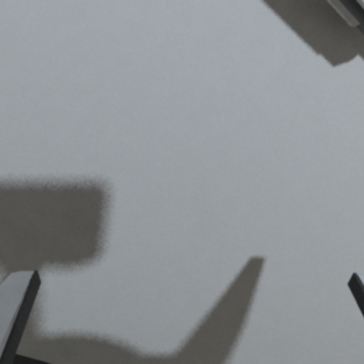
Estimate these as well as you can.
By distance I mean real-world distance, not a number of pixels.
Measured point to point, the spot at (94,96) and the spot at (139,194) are 4 cm apart.
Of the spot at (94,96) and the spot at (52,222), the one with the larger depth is the spot at (52,222).
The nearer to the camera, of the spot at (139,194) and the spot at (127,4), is the spot at (127,4).
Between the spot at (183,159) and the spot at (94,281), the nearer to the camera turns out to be the spot at (183,159).
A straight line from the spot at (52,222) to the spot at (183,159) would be 7 cm long.
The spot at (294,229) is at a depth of 15 cm.
